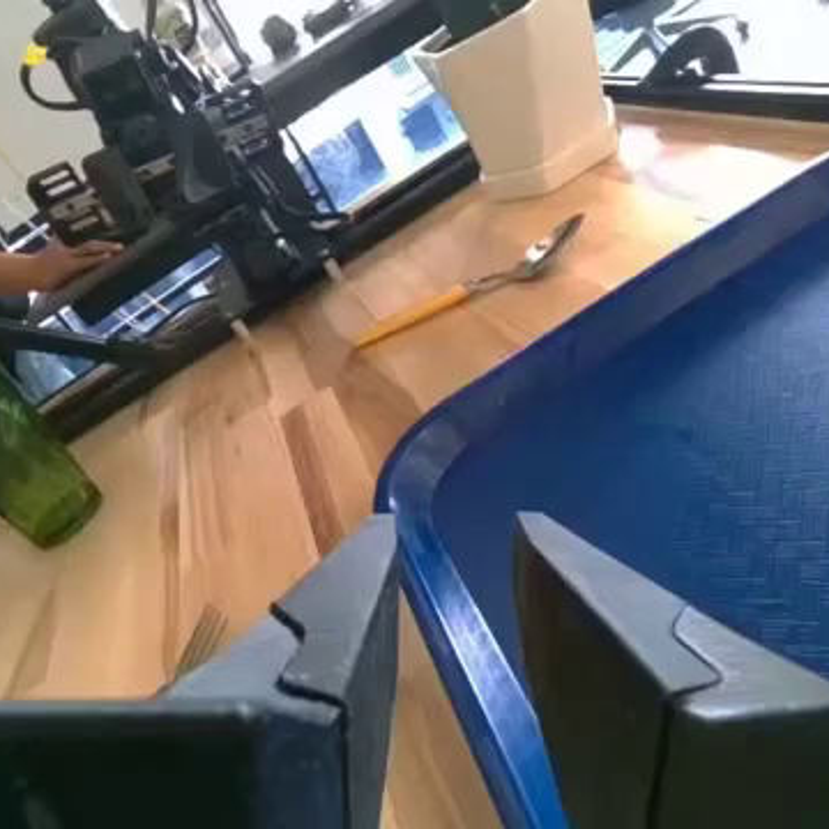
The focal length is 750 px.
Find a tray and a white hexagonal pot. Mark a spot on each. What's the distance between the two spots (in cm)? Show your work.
Tray: at (809, 424), depth ≈ 29.9 cm
White hexagonal pot: at (519, 81), depth ≈ 56.6 cm
Gap in the image plane ≈ 26.7 cm
Depth gap = 56.6 − 29.9 = 26.7 cm
Straight-line distance = √(gap in the image plane² + depth gap²) = √(26.7² + 26.7²) = 37.8 cm
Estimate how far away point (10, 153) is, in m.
2.921
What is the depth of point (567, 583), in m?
0.082
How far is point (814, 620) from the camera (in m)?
0.238
